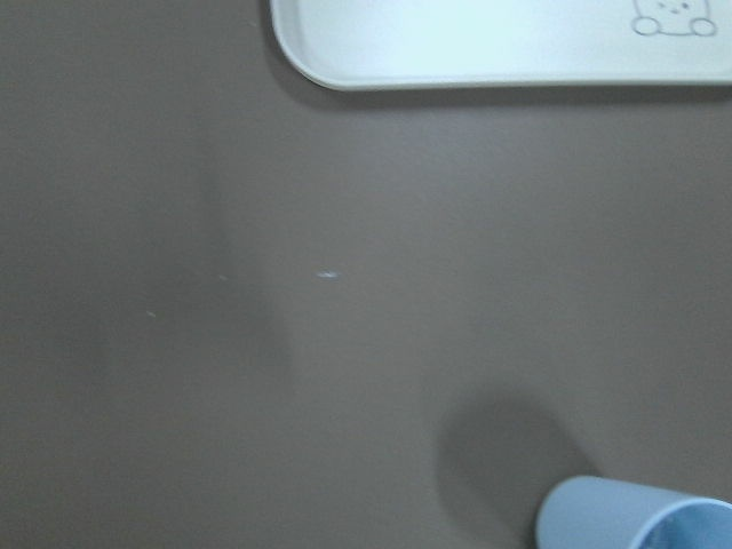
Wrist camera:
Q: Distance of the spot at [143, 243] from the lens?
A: Approximately 26.1 centimetres.
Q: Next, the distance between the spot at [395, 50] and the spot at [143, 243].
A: That's roughly 16.9 centimetres.
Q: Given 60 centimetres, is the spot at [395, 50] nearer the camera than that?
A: Yes
